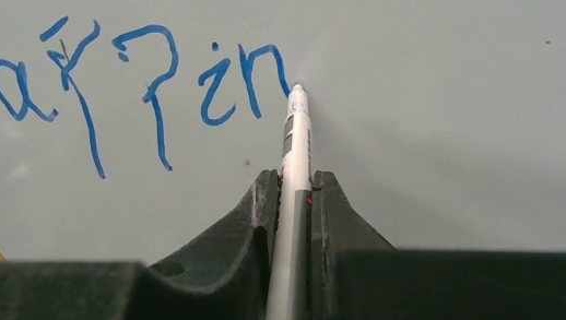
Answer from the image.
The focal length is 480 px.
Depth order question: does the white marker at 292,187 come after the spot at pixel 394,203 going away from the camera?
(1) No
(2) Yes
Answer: 1
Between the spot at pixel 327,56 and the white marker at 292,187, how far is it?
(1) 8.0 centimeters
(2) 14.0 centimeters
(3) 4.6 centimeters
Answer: 1
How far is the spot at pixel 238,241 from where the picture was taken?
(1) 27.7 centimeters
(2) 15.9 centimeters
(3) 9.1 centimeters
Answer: 3
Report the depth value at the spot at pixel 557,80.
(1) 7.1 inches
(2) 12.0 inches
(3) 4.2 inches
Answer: 1
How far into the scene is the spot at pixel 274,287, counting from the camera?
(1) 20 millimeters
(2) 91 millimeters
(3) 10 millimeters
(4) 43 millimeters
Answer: 2
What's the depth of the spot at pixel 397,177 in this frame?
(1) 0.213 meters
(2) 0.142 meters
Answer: 1
